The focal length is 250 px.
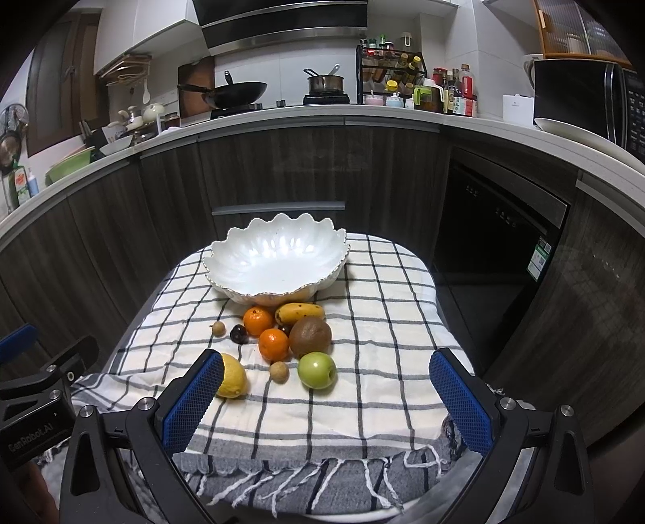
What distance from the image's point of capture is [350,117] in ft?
2.495

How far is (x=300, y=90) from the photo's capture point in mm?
1137

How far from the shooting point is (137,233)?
3.112 feet

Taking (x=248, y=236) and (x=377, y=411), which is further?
(x=248, y=236)

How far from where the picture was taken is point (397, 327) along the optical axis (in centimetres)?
38.8

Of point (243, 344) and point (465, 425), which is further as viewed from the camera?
point (243, 344)

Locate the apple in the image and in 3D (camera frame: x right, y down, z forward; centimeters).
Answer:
(317, 370), at (-1.0, 11.2, 28.7)

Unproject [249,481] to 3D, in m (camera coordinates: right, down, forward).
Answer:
(-0.084, 0.223, 0.194)

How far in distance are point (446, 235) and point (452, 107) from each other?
57.7 centimetres

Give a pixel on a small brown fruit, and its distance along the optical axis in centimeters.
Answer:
(279,372), 30.7 centimeters

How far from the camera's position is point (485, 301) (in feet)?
2.024

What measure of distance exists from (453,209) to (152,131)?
1697mm

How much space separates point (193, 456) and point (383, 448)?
0.726 feet

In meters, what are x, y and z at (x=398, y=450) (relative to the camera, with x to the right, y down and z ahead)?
(0.083, 0.197, 0.227)

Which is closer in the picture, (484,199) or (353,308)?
(353,308)

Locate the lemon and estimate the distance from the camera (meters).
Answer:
(232, 381), 0.268 meters

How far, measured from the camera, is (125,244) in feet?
2.849

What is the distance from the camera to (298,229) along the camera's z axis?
0.581 m

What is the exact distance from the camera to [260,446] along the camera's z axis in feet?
0.777

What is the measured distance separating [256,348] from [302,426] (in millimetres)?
143
